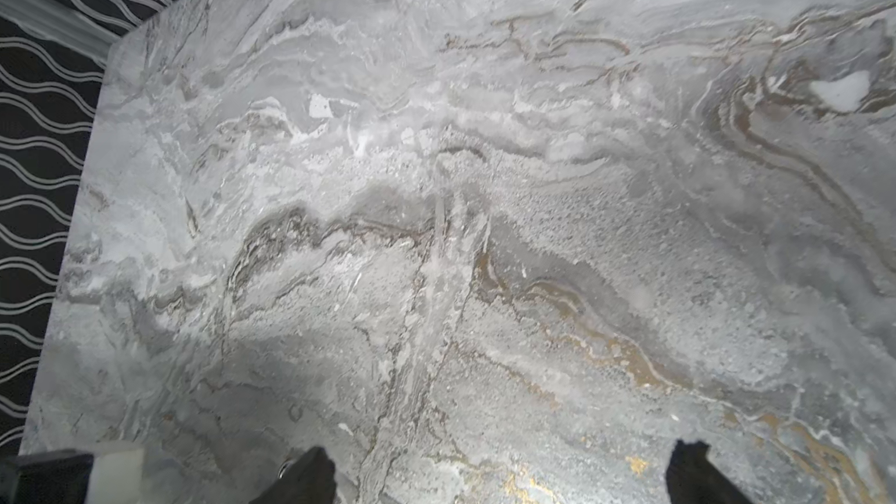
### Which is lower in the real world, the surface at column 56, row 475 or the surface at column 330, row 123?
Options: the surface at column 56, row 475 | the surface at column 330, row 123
the surface at column 330, row 123

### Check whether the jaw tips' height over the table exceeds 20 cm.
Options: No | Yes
No

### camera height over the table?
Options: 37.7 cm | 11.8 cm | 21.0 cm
21.0 cm

